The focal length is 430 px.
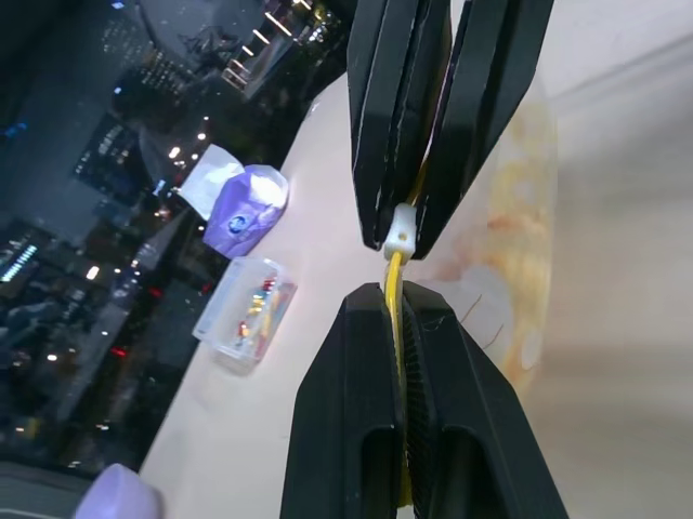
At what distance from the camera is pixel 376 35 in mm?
84

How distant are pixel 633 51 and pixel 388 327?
265mm

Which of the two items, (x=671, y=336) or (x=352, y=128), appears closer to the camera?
(x=352, y=128)

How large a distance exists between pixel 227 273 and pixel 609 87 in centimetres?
40.2

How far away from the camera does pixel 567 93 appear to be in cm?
26.5

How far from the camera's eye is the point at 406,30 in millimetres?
81

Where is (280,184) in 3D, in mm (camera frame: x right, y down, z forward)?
(-91, -109, 612)

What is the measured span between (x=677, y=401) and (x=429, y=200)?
4.94 inches

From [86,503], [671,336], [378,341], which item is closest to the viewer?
[378,341]

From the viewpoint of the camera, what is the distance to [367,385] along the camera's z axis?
64 mm

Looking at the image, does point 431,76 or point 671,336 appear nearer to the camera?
point 431,76

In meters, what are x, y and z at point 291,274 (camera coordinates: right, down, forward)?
(-0.057, 0.015, 0.464)

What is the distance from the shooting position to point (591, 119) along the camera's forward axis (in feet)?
0.783

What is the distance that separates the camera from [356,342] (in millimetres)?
73

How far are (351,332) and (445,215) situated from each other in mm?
32

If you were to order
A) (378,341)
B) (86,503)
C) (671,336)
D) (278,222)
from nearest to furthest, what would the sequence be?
(378,341), (671,336), (86,503), (278,222)

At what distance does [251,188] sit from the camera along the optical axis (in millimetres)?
591

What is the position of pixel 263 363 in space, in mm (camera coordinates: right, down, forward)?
(-77, 99, 404)

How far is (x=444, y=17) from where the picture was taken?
0.084 meters

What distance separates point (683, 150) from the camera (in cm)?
18.6

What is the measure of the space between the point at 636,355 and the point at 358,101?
146mm

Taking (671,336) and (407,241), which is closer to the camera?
(407,241)

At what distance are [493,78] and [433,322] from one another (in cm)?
4.7
